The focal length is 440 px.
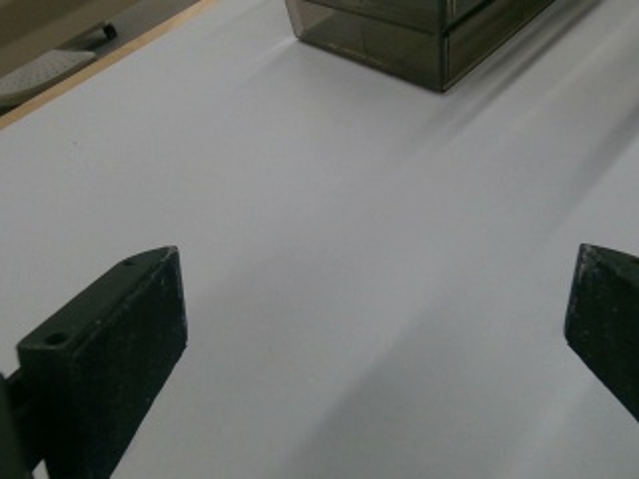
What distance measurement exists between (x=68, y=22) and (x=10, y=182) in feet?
3.76

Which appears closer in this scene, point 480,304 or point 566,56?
point 480,304

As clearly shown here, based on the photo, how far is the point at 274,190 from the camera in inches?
9.05

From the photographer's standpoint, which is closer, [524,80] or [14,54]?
[524,80]

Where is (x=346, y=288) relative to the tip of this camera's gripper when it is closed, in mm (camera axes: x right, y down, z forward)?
(0, 13, 70)

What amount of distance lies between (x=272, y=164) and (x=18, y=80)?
5.585 feet

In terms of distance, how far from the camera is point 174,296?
9.1 cm

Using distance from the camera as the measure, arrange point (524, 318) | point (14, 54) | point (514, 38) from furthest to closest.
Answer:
point (14, 54) → point (514, 38) → point (524, 318)

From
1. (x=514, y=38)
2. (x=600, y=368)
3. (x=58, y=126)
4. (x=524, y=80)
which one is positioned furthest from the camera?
(x=58, y=126)

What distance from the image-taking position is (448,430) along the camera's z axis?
0.465ft

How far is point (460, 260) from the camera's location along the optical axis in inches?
7.05

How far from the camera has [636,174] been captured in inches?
7.26

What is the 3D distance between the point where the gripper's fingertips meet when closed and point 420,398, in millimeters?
65

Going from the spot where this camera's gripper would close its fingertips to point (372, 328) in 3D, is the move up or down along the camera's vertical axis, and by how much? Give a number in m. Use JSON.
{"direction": "down", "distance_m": 0.027}

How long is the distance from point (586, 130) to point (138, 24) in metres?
2.11

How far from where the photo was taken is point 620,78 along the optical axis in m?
0.22

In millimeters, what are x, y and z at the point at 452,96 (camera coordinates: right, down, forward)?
(75, -81, 243)

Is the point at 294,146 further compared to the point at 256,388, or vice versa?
the point at 294,146

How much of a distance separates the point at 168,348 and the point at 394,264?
4.57 inches

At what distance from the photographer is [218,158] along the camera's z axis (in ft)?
0.84

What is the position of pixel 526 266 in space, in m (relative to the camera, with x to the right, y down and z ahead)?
(0.082, 0.011, 0.171)

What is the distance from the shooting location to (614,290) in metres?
0.08

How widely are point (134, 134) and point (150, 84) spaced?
0.06 m

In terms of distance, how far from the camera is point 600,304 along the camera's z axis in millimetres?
82

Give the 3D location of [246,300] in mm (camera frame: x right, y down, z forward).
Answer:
(-32, 27, 192)

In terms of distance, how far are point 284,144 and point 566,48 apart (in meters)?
0.17

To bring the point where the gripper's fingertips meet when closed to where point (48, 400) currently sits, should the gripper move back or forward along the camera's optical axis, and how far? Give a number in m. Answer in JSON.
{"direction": "back", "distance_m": 0.051}
